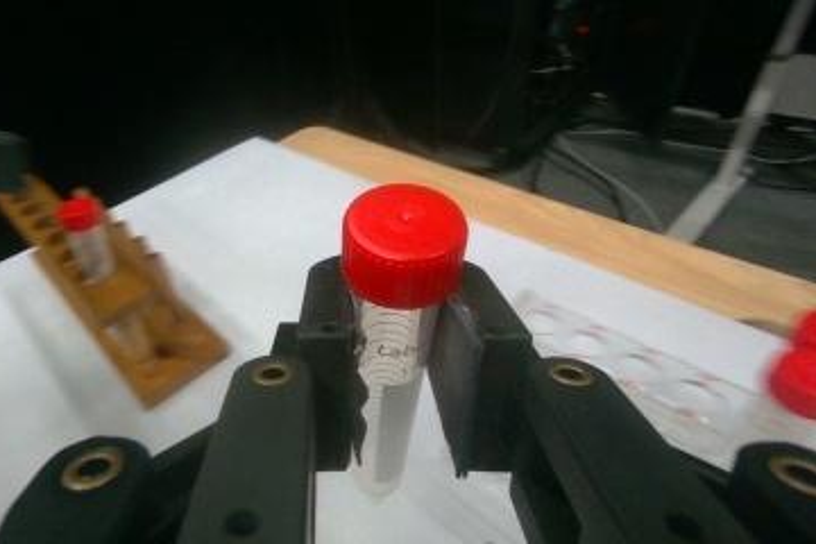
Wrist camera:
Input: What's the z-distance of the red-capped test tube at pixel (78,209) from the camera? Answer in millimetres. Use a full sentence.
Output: The red-capped test tube at pixel (78,209) has a depth from the camera of 272 millimetres.
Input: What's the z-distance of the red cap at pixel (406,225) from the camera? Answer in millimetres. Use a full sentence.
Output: The red cap at pixel (406,225) has a depth from the camera of 70 millimetres.
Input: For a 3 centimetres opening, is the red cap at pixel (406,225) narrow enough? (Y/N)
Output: Y
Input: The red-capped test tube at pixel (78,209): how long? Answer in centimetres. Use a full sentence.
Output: The longest measurement of the red-capped test tube at pixel (78,209) is around 4.9 centimetres.
